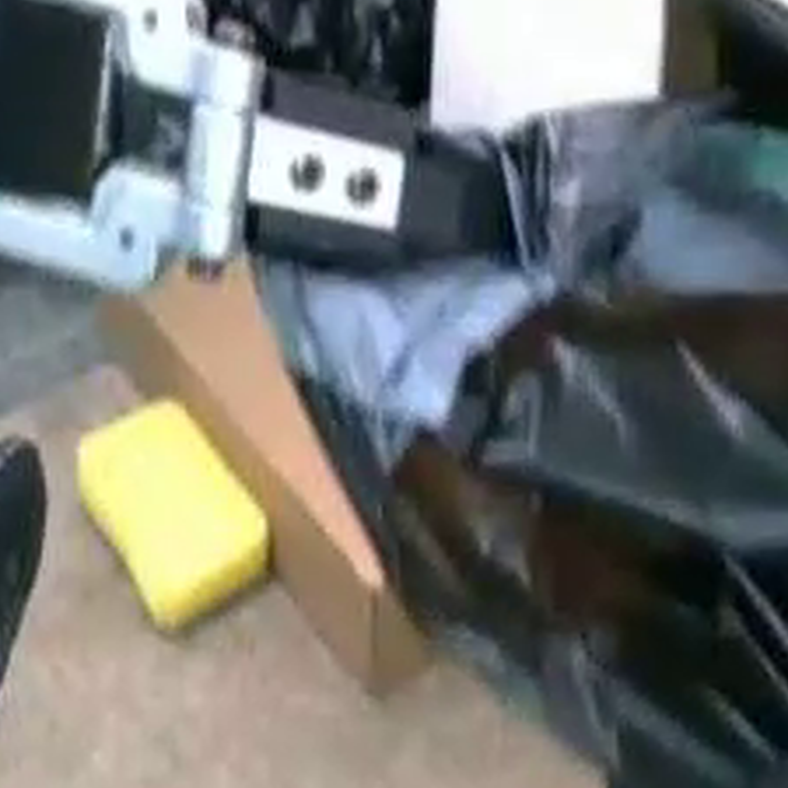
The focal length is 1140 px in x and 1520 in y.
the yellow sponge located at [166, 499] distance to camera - 621 mm
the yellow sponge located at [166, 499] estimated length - 108 mm
